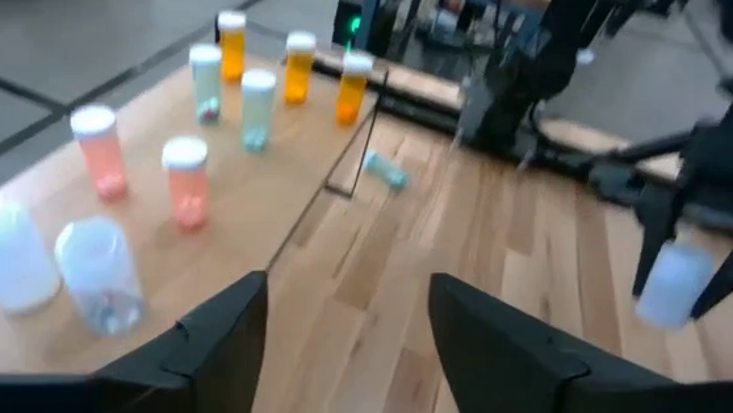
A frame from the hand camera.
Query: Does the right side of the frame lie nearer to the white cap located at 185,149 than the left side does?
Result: No.
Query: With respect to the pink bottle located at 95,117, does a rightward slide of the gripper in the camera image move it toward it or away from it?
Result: Away from it.
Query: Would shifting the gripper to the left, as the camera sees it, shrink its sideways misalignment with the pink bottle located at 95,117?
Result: Yes.
